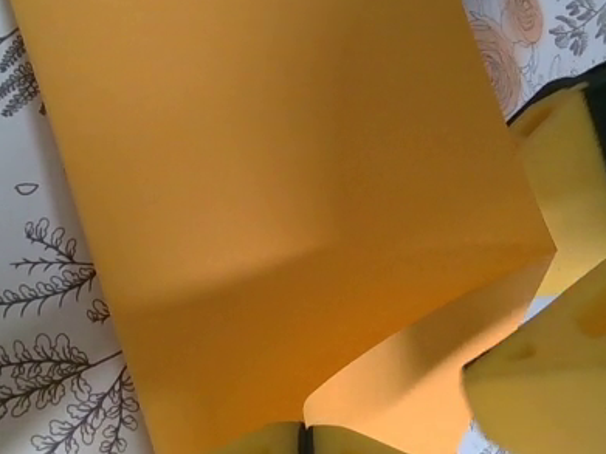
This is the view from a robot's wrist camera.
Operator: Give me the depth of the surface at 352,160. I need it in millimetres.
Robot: ~130 mm
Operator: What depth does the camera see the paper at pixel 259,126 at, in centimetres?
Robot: ~12.7 cm
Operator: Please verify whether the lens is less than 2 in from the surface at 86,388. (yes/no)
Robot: no
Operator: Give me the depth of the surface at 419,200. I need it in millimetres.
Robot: ~131 mm
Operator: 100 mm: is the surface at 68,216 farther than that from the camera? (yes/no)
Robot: yes
